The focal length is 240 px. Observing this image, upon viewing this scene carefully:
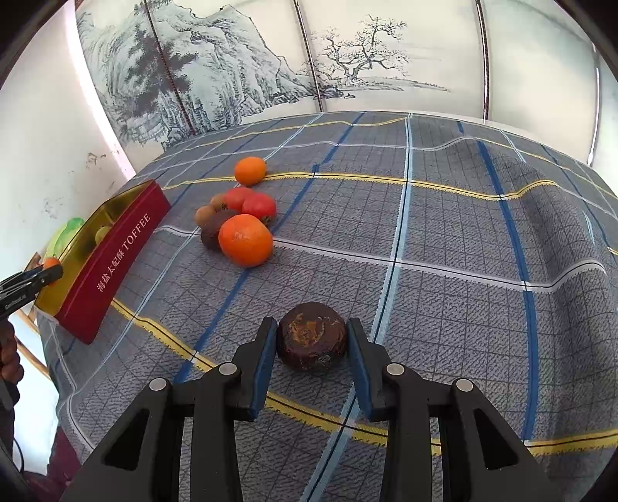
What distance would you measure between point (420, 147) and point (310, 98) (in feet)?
1.588

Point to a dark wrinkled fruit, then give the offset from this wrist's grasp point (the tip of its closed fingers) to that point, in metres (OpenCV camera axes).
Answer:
(312, 342), offset (0.000, 0.002, -0.022)

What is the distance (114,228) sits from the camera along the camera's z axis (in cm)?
20.2

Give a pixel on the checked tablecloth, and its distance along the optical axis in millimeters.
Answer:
(444, 239), 161 millimeters

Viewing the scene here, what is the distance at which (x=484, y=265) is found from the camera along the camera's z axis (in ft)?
0.449

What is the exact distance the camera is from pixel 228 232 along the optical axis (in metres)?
0.157

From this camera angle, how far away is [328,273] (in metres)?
0.162

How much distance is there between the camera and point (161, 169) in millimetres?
494

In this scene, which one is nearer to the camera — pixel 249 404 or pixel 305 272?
pixel 249 404

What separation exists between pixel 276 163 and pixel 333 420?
30.9cm

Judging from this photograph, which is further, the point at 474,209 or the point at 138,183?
the point at 138,183

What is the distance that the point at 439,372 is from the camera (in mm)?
102

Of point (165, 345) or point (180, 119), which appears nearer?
point (165, 345)

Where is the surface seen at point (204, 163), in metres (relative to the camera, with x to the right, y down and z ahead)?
(-0.205, -0.190, 0.404)

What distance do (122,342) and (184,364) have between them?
79 millimetres

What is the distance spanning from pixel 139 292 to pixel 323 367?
195 millimetres

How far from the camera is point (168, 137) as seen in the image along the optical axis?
0.756 meters

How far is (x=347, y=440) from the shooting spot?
90 millimetres

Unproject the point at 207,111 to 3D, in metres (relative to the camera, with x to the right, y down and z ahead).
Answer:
(-0.364, -0.533, 0.663)
